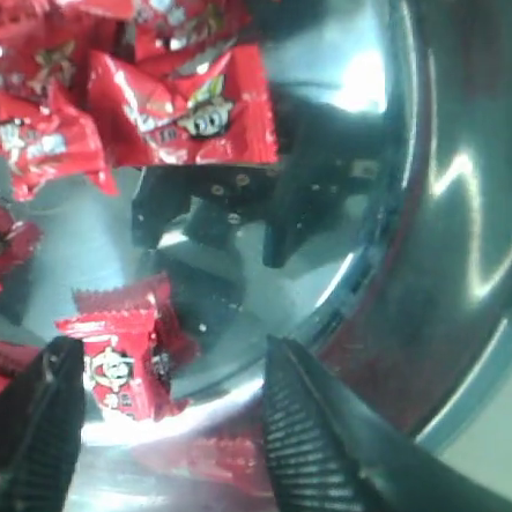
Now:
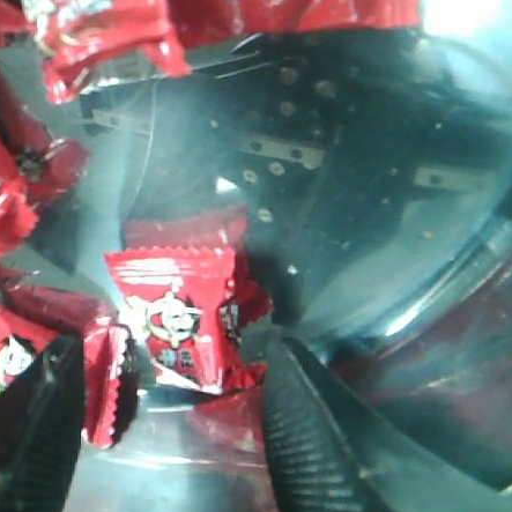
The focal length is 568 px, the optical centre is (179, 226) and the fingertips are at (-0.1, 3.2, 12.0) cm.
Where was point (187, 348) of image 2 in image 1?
[125, 391]
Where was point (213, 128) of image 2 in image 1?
[140, 221]
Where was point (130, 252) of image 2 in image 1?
[76, 318]
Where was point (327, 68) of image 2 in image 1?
[219, 176]
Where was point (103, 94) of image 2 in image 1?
[57, 196]
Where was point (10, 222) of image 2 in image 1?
out of view
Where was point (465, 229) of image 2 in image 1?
[324, 299]
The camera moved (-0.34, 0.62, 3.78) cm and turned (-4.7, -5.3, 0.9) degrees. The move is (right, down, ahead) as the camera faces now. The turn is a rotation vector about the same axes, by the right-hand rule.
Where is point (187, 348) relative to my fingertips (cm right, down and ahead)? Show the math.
Same point in image 1: (125, 391)
Lens distortion: small
Without the rotation = (125, 391) rotated by (4.7, 5.3, -0.9) degrees = (180, 341)
Parallax in x = 180 − 187 = -7 px, too small to triangulate
Estimated depth ≈ 12.8 cm
Right of the camera = (x − centre x) × depth / focal length = (187 − 179) × 12.8 / 568 = 0.2 cm
Down from the camera = (y − centre y) × depth / focal length = (348 − 226) × 12.8 / 568 = 2.7 cm
Offset = (right, down, depth) − fingertips = (0.2, 2.7, 12.8) − (-0.1, 3.2, 12.0) = (0.3, -0.5, 0.8) cm
Would closing now pinch that exact spot? maybe
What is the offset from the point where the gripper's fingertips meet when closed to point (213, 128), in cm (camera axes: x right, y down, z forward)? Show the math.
Same point in image 1: (140, 221)
Lens distortion: small
Without the rotation = (140, 221) rotated by (4.7, 5.3, -0.9) degrees = (192, 174)
Parallax in y = 174 − 128 = 46 px
Pixels from centre = 174 − 226 = -52 px
Depth = (focal length × move down − pixels from centre × move ahead) / parallax = (568 × 0.62 − (-52) × 3.78) / 46 = (352.16 − (-196.56)) / 46 = 548.72 / 46 = 11.9 cm
Right of the camera = (x − centre x) × depth / focal length = (213 − 179) × 11.9 / 568 = 0.7 cm
Down from the camera = (y − centre y) × depth / focal length = (128 − 226) × 11.9 / 568 = -2.1 cm
Offset = (right, down, depth) − fingertips = (0.7, -2.1, 11.9) − (-0.1, 3.2, 12.0) = (0.8, -5.3, -0.1) cm
Would closing now pinch that exact spot? no
